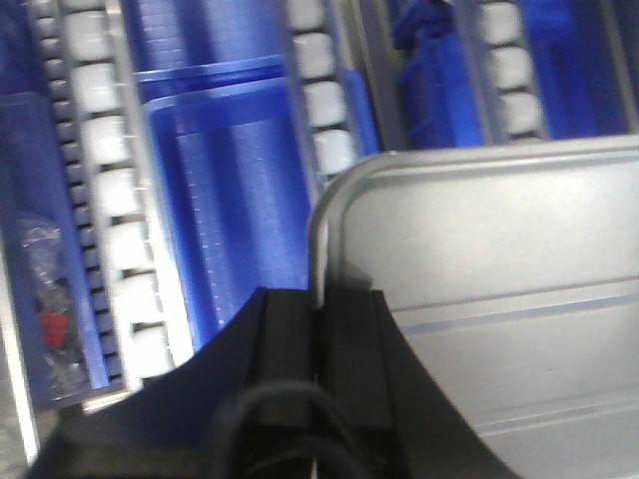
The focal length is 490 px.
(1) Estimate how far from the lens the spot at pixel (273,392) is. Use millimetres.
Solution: 80
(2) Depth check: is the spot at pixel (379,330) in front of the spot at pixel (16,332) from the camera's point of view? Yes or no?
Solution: yes
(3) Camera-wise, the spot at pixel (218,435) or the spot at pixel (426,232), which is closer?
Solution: spot at pixel (218,435)
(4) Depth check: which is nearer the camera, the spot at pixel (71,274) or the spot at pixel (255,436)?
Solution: spot at pixel (255,436)
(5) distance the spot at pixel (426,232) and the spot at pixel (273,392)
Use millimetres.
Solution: 79
